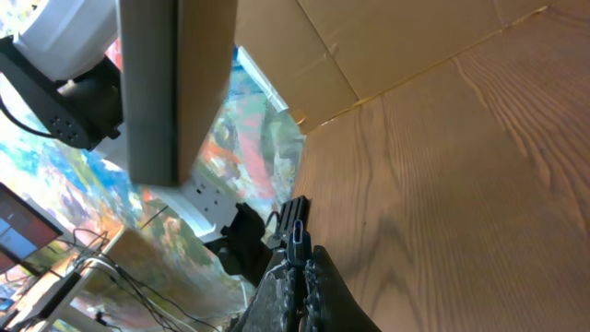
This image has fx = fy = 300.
Along the optical axis, what's the offset from pixel x=379, y=266 to pixel x=78, y=258?
Answer: About 0.967 m
Along the optical axis, what's the offset from pixel x=526, y=111 to pixel x=221, y=178?
Answer: About 0.710 m
Along the optical axis, what's the offset from pixel x=523, y=24 to pixel x=40, y=157?
Answer: About 0.634 m
